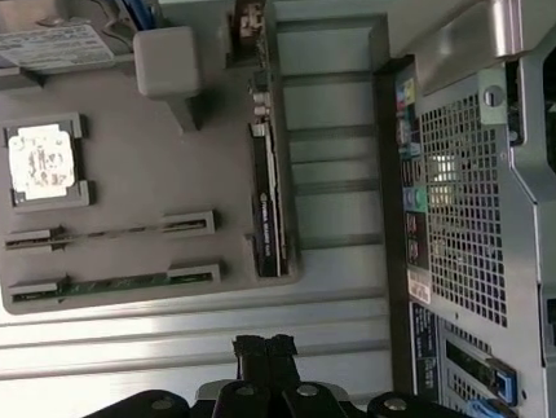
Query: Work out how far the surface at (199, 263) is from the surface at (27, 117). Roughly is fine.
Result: 0.16 m
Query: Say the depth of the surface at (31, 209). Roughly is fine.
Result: 0.34 m
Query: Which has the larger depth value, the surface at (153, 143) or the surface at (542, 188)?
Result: the surface at (153, 143)
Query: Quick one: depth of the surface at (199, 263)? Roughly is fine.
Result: 0.35 m
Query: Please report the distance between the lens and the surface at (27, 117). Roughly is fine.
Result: 0.34 m
